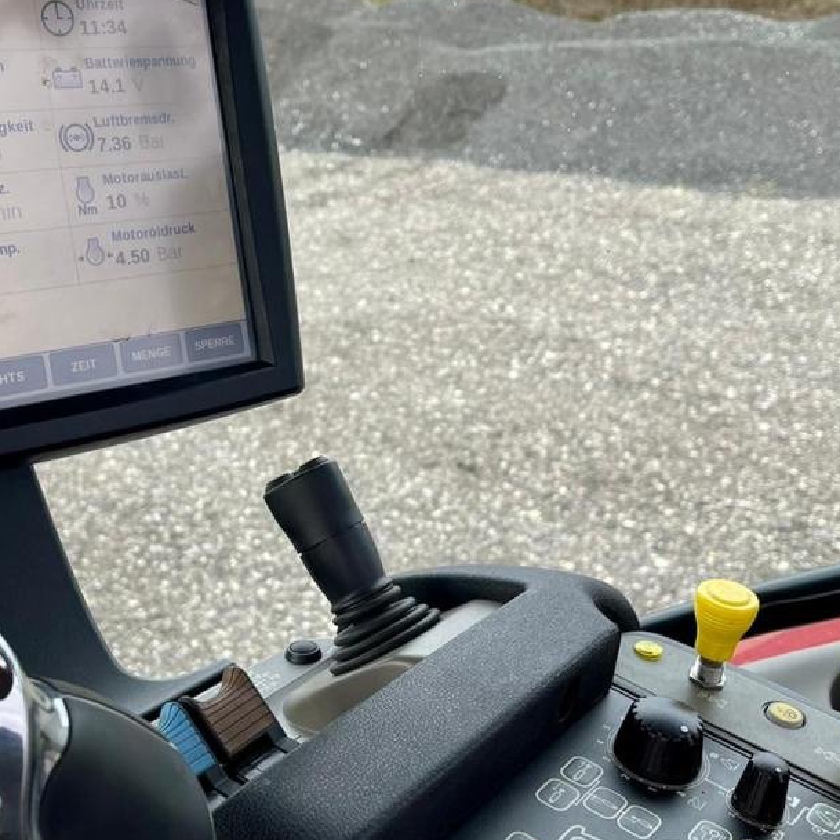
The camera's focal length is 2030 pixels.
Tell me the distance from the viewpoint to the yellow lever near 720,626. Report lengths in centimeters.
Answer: 82.6 centimeters
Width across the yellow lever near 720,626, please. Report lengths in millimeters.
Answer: 23 millimeters
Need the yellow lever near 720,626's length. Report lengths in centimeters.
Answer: 4.5 centimeters
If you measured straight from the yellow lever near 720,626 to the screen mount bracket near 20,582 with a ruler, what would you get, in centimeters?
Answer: 29.5 centimeters
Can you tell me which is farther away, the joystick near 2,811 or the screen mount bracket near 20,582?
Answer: the screen mount bracket
